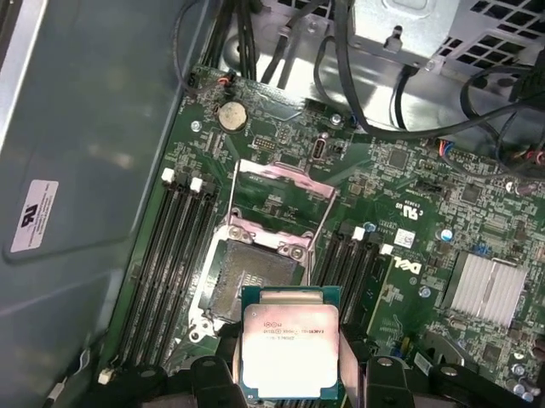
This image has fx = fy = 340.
Measured from the camera, the spot at pixel 37,107 is 117 mm away.
In this image, the depth of the spot at pixel 147,57 is roughly 185 mm.
The camera sees the spot at pixel 484,31 at a depth of 211 mm.
The depth at the spot at pixel 313,80 is 260 mm.
Of the spot at pixel 443,298 and the spot at pixel 54,110, the one farther from the camera is the spot at pixel 443,298.
The spot at pixel 444,330 has a depth from the camera of 246 mm.
